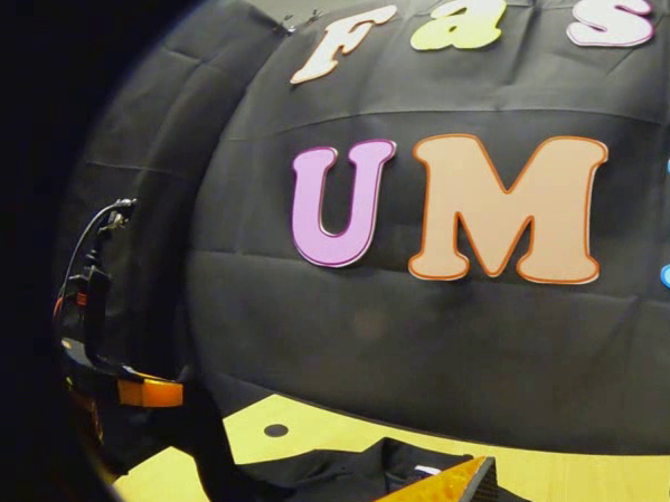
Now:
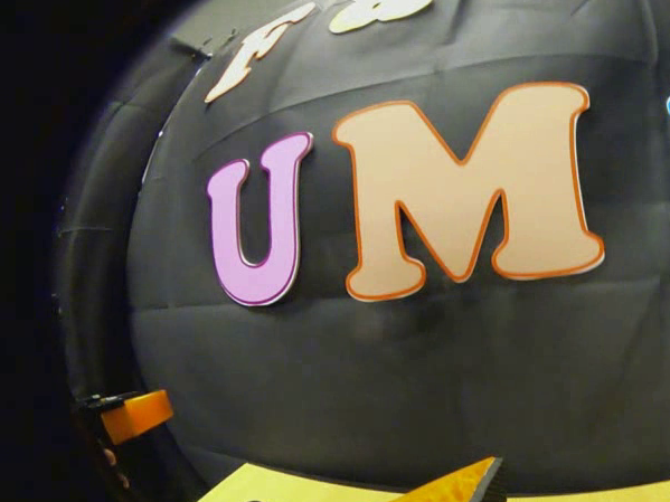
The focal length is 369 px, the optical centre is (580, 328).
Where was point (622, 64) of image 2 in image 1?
[640, 124]
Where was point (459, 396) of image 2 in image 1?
[470, 360]
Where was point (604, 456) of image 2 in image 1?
[568, 426]
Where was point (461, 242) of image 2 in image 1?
[497, 248]
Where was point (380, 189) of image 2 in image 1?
[446, 200]
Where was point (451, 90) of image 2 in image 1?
[506, 128]
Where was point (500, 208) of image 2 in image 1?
[529, 229]
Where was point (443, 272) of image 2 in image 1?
[481, 267]
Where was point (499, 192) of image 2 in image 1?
[530, 218]
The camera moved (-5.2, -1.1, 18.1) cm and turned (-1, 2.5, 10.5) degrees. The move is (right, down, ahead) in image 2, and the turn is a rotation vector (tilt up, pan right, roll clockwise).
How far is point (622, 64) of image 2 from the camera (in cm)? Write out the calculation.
Same point in image 1: (640, 124)
Lens distortion: too large to triangulate
Depth ≈ 41.7 cm
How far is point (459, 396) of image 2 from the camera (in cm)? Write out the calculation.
Same point in image 1: (470, 360)
Lens distortion: too large to triangulate
Depth ≈ 49.9 cm
